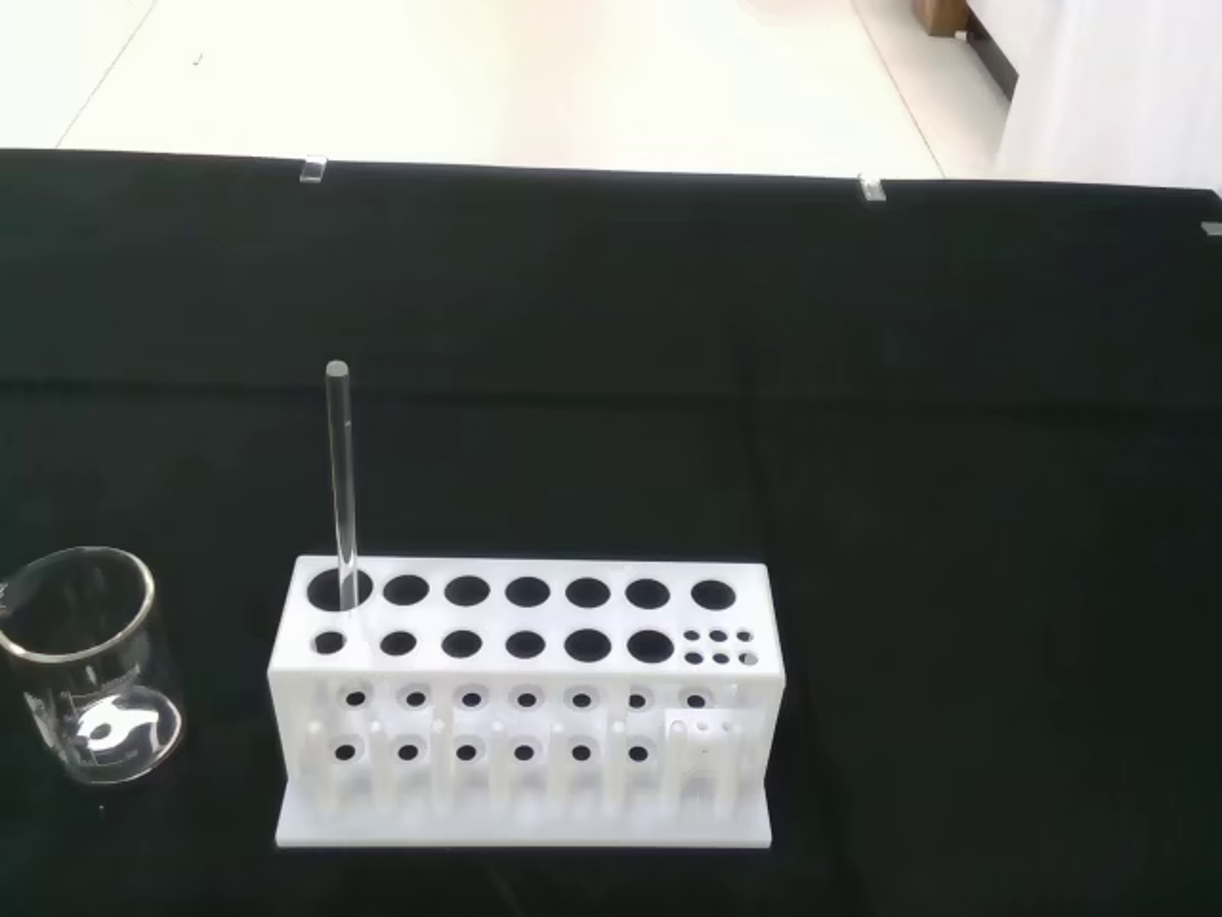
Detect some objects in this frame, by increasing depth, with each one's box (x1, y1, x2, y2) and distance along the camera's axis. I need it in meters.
glass stirring rod: [327, 361, 359, 611], 0.429 m
white test tube rack: [269, 556, 785, 846], 0.526 m
glass beaker: [0, 546, 183, 785], 0.553 m

